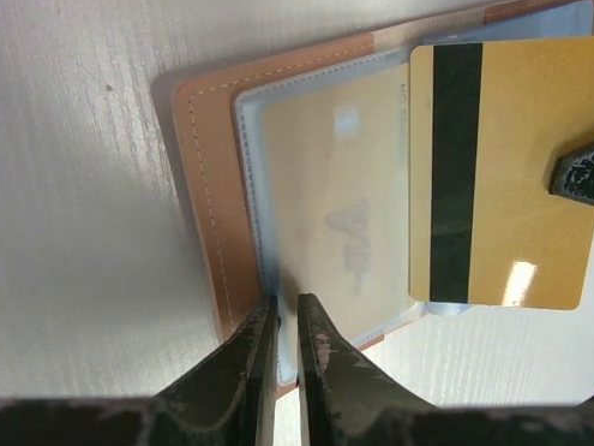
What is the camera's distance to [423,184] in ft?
0.522

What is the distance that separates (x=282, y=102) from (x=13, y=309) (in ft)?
0.259

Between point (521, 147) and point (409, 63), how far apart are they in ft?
0.128

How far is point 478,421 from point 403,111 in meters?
0.128

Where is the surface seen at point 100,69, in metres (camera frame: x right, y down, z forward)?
(-0.041, -0.032, 0.109)

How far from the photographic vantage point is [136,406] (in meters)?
0.032

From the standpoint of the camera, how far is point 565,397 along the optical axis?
0.301 meters

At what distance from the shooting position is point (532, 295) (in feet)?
0.535

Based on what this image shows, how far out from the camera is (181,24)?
115mm

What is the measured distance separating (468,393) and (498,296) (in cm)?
9.1

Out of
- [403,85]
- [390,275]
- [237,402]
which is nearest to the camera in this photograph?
[237,402]

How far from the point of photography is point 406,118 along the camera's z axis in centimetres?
15.1

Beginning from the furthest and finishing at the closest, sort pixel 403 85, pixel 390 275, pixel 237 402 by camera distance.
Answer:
pixel 390 275, pixel 403 85, pixel 237 402

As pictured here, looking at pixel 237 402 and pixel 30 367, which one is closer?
pixel 237 402

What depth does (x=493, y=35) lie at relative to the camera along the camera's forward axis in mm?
159

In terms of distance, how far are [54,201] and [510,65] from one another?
0.118 m

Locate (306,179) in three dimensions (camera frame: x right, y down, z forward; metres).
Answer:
(0.003, -0.012, 0.140)

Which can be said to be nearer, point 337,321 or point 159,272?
point 159,272

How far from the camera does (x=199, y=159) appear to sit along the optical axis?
0.122m

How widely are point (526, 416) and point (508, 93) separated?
126 millimetres

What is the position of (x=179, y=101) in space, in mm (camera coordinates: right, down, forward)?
(-26, -27, 116)

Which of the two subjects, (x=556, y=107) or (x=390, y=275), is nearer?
(x=556, y=107)

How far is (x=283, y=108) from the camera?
0.426ft
